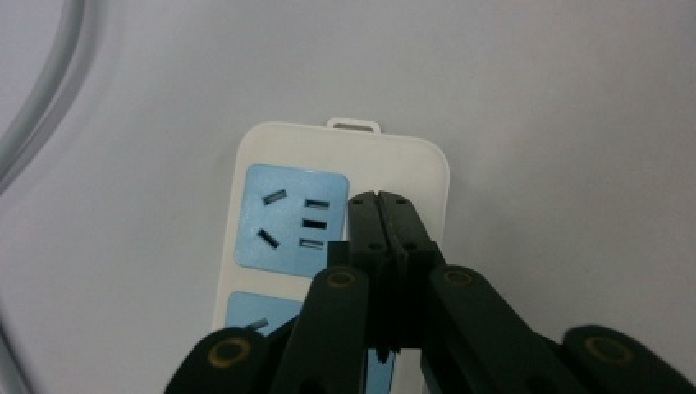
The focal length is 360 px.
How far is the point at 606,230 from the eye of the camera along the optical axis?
134mm

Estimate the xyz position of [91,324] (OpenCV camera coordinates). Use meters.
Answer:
(-0.111, 0.055, 0.153)

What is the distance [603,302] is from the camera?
0.436ft

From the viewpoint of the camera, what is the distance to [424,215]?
0.112 metres

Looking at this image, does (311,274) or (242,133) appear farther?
(242,133)

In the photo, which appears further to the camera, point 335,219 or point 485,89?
point 485,89

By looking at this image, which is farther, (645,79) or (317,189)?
(645,79)

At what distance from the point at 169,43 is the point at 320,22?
0.067 metres

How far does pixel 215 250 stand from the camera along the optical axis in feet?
0.486

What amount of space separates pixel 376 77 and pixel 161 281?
12.4 cm

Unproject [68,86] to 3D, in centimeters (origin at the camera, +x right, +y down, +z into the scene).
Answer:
(-12.6, -5.0, 15.9)

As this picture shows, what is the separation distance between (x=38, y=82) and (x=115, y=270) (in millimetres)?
92

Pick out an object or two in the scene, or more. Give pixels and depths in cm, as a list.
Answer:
- blue socket panel (293, 217): 11.5 cm

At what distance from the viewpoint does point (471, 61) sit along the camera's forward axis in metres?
0.142

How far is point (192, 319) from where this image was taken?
14.8 centimetres

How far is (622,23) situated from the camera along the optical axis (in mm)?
138

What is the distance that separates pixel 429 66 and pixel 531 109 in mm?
43

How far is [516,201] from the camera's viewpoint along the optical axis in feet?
0.453
